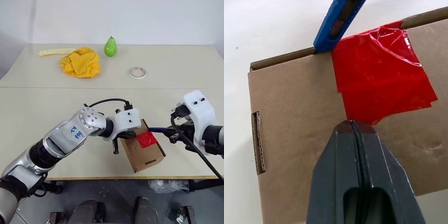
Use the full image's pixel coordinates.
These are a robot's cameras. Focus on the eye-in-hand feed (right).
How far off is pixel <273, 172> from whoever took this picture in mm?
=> I'd say 99 mm.
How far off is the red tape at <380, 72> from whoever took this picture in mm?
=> I'd say 110 mm.
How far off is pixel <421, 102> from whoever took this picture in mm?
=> I'd say 101 mm.
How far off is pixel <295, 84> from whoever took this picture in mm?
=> I'd say 114 mm.
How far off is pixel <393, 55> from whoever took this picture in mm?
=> I'd say 113 mm.
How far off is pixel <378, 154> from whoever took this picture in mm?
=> I'd say 66 mm.
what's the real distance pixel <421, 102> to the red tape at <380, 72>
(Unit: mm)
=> Around 27 mm, point to point.
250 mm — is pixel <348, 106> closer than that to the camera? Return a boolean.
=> true
